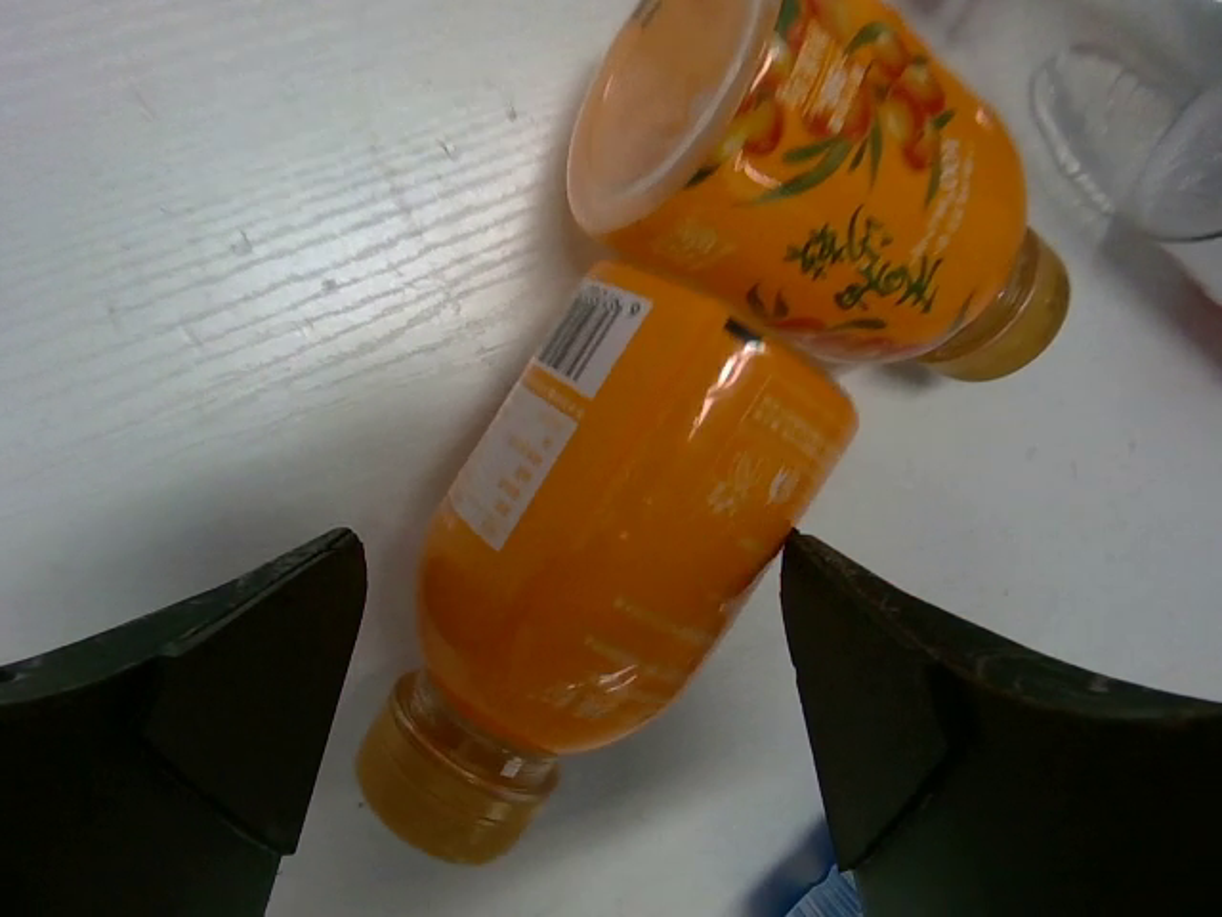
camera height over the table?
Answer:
Around 0.182 m.
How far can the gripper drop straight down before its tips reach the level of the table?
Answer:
Around 0.039 m.
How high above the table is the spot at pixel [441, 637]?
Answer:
Around 0.044 m.
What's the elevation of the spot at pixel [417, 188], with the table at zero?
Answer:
Around 0.000 m.
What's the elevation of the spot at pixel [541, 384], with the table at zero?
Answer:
Around 0.045 m.
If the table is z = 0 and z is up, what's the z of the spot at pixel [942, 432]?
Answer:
Around 0.000 m.
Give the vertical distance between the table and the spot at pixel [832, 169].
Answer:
Around 0.069 m.
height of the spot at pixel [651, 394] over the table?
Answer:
Around 0.062 m.
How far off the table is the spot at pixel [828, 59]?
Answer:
Around 0.073 m.
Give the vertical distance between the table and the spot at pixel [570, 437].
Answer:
Around 0.055 m.
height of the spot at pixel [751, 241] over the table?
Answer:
Around 0.059 m.
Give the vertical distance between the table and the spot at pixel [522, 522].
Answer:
Around 0.054 m.
